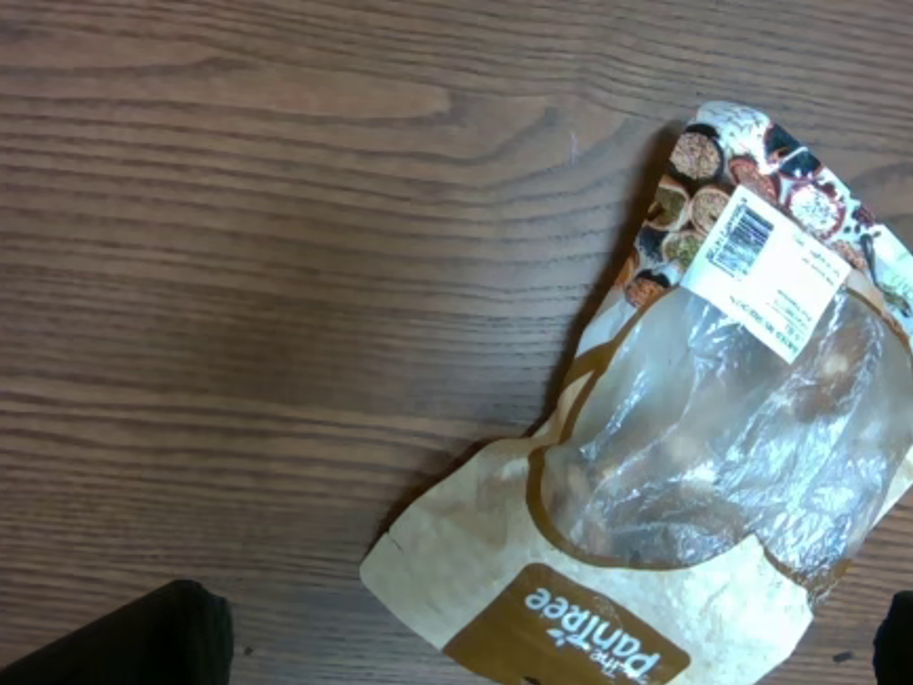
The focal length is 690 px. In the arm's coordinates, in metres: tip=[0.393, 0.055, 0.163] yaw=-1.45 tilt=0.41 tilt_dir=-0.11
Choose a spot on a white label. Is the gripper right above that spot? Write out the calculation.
White label: pixel (766, 274)
Going straight down, the gripper lands at: (501, 444)
Offset right in the image ≈ 0.081 m
Offset up in the image ≈ 0.062 m
Image right, in the arm's axes = (cos(yaw), sin(yaw)) = (cos(-1.45), sin(-1.45)) = (0.121, -0.993)
Image up, in the arm's axes = (-sin(yaw), cos(yaw)) = (0.993, 0.121)
Move = offset right * image right + offset up * image up = 0.081 * (0.121, -0.993) + 0.062 * (0.993, 0.121) = (0.071, -0.073) m
Target = tip + move = (0.393, 0.055) + (0.071, -0.073) = (0.464, -0.018) m
Distance to move = sqrt(0.071^2 + (-0.073)^2) = 0.102 m
Lined up (within 0.02 m)? 0.102 >= 0.02, so no
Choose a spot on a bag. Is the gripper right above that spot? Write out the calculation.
Bag: pixel (613, 566)
Going straight down, the gripper lands at: (501, 444)
Offset right in the image ≈ 0.035 m
Offset up in the image ≈ -0.033 m
Image right, in the arm's axes = (cos(yaw), sin(yaw)) = (cos(-1.45), sin(-1.45)) = (0.121, -0.993)
Image up, in the arm's axes = (-sin(yaw), cos(yaw)) = (0.993, 0.121)
Move = offset right * image right + offset up * image up = 0.035 * (0.121, -0.993) + (-0.033) * (0.993, 0.121) = (-0.029, -0.039) m
Target = tip + move = (0.393, 0.055) + (-0.029, -0.039) = (0.364, 0.016) m
Distance to move = sqrt((-0.029)^2 + (-0.039)^2) = 0.049 m
Lined up (within 0.02 m)? 0.049 >= 0.02, so no
